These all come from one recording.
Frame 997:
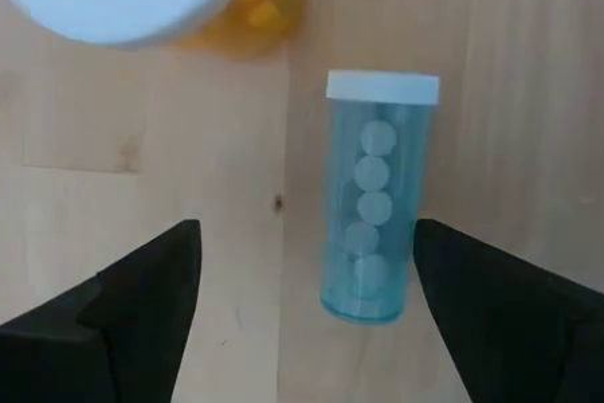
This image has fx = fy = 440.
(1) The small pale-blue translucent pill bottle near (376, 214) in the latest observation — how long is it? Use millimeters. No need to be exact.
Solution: 62 mm
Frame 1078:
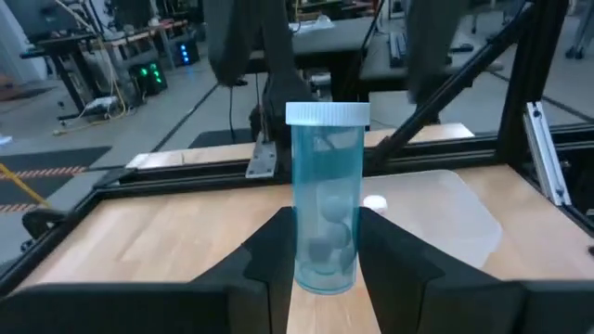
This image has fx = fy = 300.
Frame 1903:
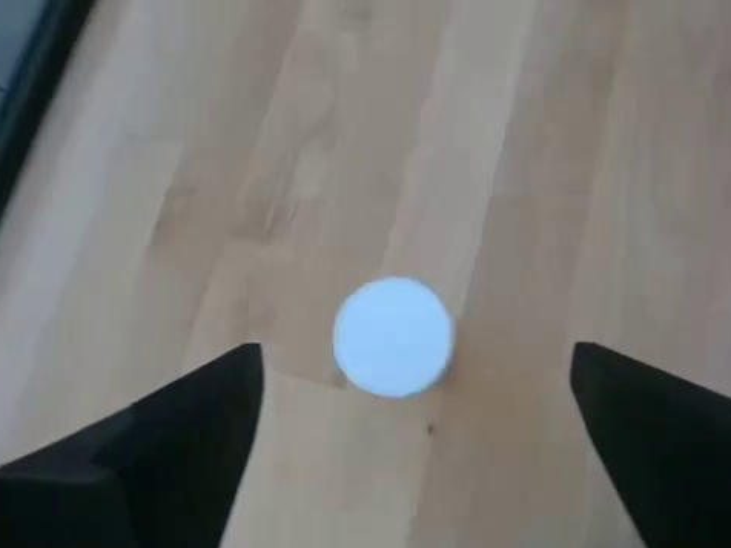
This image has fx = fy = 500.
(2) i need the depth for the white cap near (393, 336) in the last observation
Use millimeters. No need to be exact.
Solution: 182 mm
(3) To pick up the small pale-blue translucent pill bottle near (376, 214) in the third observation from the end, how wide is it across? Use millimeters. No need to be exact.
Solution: 22 mm
